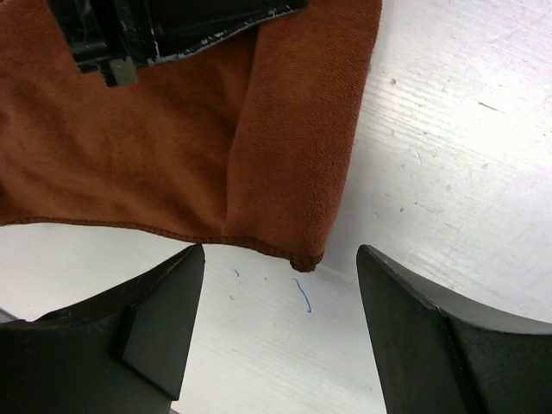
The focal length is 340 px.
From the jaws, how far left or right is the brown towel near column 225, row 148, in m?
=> Left 0.030 meters.
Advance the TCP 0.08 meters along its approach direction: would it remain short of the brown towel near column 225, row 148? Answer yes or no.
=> No.
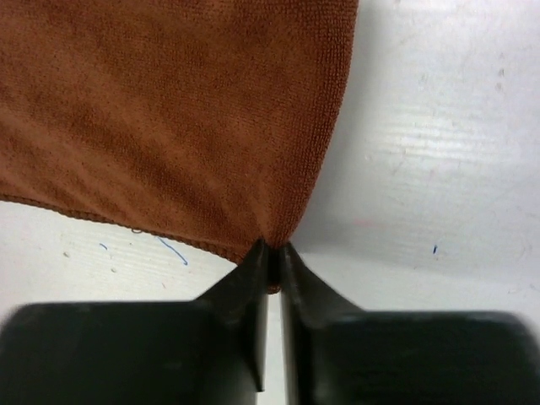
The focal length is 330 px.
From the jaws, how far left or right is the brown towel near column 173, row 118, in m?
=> Left 0.045 meters.
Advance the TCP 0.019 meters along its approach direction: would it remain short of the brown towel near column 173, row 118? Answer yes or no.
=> Yes.
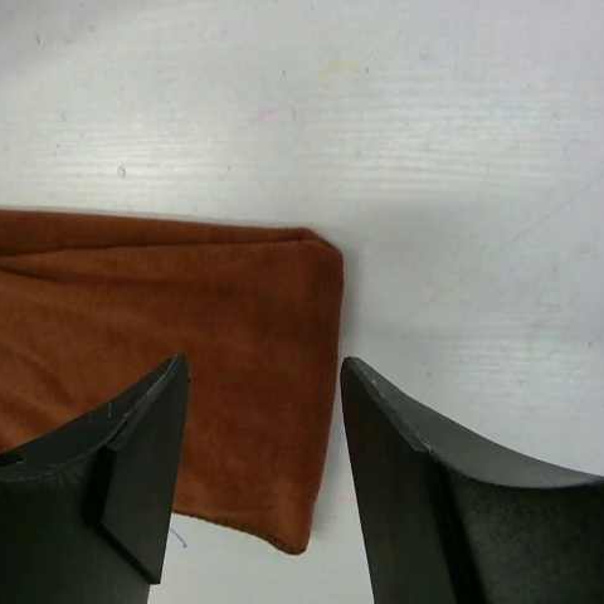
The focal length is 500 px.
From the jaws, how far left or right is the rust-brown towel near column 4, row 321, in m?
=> Left 0.138 meters.
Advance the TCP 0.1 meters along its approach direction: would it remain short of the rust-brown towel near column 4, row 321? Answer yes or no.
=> No.
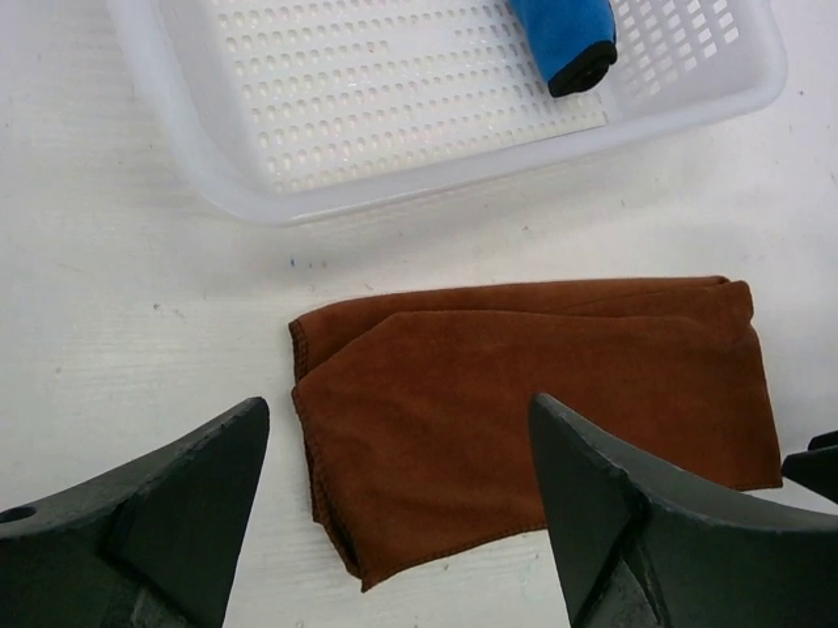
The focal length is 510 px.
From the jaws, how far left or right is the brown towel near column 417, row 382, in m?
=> Right 0.003 meters.
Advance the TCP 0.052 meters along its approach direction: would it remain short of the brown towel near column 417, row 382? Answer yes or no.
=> Yes.
